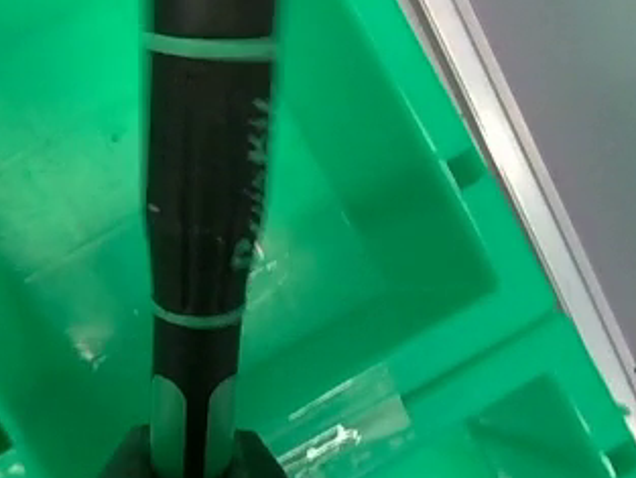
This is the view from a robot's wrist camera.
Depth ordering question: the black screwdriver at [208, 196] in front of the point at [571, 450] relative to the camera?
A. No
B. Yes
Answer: B. Yes
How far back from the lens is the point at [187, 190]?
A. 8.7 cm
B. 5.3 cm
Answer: A. 8.7 cm
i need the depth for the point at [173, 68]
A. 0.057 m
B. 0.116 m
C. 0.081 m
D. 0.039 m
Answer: C. 0.081 m
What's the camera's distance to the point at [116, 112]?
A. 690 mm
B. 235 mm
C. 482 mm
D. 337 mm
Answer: B. 235 mm
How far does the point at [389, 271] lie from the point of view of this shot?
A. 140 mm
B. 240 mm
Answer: B. 240 mm
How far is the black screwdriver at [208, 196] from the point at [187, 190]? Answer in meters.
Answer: 0.002 m
